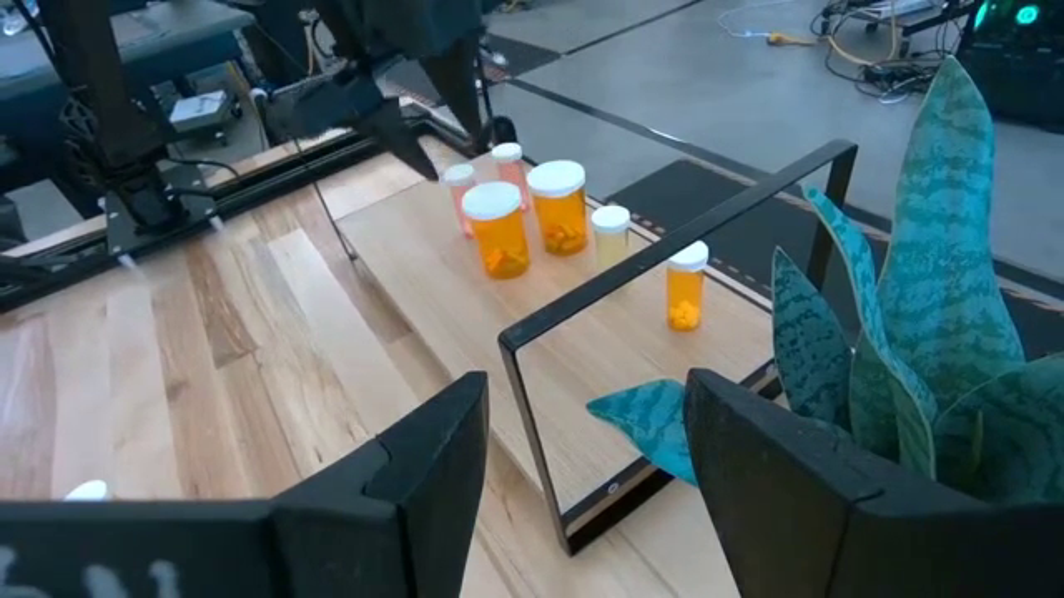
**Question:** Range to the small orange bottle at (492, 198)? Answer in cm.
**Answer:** About 40.3 cm from the camera.

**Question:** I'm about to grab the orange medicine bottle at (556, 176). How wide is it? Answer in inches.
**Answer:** I'd estimate 1.5 in.

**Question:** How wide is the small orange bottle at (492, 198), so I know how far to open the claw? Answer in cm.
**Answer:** It's about 3.6 cm across.

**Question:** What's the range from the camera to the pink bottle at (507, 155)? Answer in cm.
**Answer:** The pink bottle at (507, 155) sits about 47.8 cm away.

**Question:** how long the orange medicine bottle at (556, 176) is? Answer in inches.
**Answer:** It measures roughly 2.9 in.

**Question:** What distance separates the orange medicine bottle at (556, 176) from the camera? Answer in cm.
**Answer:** 41.4 cm or so.

